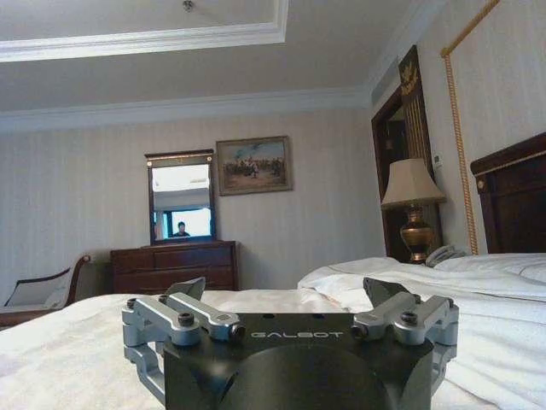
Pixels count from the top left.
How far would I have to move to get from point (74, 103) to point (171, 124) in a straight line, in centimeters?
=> I get 103.2 cm.
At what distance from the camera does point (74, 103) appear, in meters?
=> About 3.557 m.
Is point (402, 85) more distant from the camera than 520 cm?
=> no
